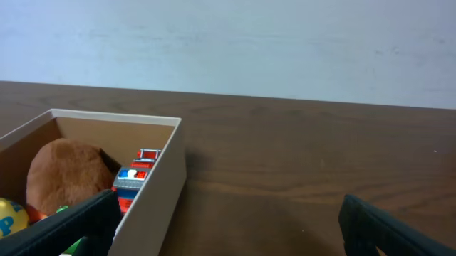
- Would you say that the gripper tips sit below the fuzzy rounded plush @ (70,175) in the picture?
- yes
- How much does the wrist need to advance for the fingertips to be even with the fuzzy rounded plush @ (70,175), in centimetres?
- 12.6 centimetres
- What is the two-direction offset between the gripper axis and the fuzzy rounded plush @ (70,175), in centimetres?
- 16.5 centimetres left, 7.6 centimetres down
